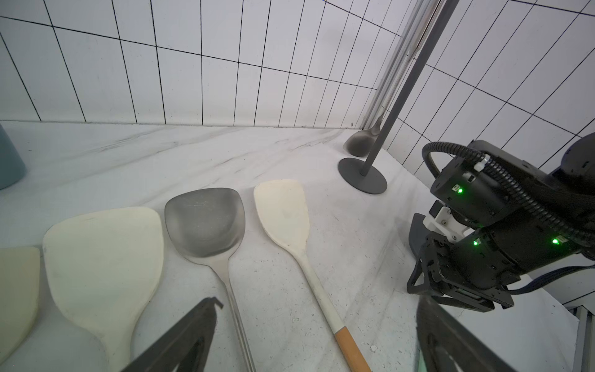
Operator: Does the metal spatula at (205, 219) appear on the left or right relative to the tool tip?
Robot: Left
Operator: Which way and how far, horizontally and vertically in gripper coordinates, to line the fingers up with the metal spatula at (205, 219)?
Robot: 137 mm to the left, then 75 mm down
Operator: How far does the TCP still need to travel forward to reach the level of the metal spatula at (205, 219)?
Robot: 169 mm
